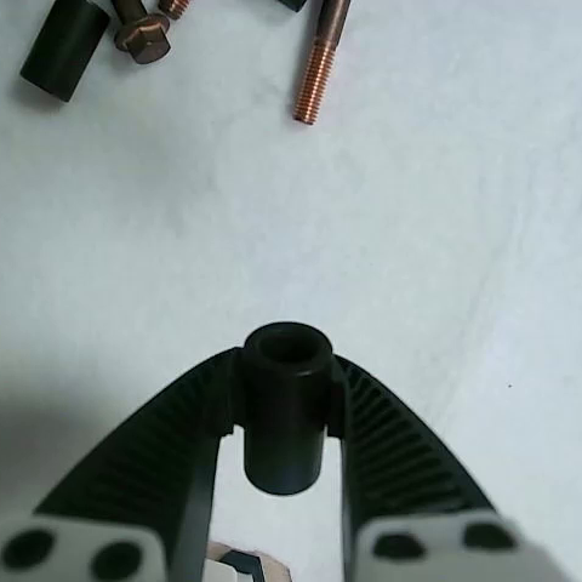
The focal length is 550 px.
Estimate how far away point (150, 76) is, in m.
0.20
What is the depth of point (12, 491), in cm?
22.4
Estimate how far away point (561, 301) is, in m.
0.23
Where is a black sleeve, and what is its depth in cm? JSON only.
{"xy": [285, 424], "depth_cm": 13.1}
